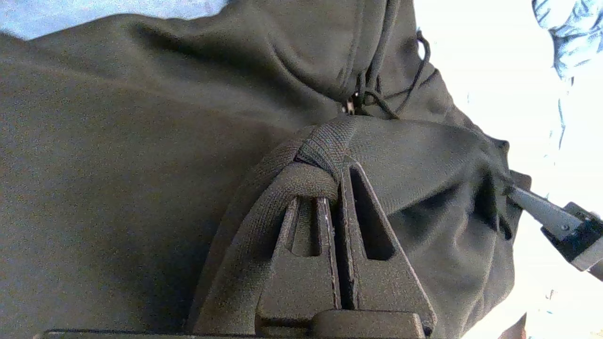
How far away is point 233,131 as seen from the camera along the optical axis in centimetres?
18.1

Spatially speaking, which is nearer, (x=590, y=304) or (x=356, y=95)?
(x=356, y=95)

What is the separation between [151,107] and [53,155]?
4.6 cm

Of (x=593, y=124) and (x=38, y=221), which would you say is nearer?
(x=38, y=221)

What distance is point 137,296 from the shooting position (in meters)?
0.149

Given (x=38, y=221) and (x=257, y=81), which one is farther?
(x=257, y=81)

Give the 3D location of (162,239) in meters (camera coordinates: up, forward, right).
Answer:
(-0.033, 0.157, -0.069)

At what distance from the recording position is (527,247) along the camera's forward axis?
0.803 meters

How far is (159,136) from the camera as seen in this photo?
156 millimetres

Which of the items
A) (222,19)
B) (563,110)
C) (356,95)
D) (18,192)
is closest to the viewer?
(18,192)

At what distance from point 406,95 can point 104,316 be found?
302 millimetres

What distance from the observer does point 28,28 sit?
0.431ft

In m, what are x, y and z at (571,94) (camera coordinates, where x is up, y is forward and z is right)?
(0.279, 1.057, 0.955)

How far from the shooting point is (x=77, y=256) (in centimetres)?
13.3

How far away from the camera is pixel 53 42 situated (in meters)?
0.134

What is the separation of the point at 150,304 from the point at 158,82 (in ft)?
0.368

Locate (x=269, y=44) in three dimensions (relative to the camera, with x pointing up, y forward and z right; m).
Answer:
(0.077, 0.183, -0.017)

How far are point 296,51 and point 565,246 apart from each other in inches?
12.92

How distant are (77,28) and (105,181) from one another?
0.069m

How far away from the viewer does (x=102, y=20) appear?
141 mm

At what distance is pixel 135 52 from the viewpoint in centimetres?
15.0

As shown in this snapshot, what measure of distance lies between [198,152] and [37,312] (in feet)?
0.311

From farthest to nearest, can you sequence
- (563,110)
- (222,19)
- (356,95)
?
(563,110), (356,95), (222,19)
